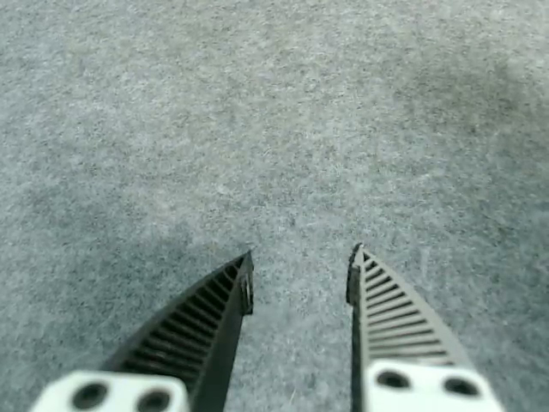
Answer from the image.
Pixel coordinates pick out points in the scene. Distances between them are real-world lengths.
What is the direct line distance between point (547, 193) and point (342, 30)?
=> Straight line: 17 centimeters.
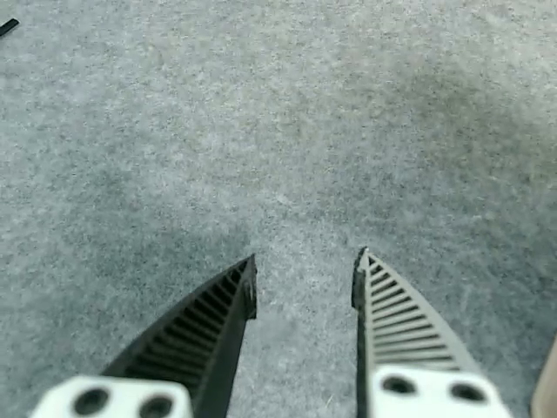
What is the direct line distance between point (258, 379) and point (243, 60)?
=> Straight line: 22 centimeters.
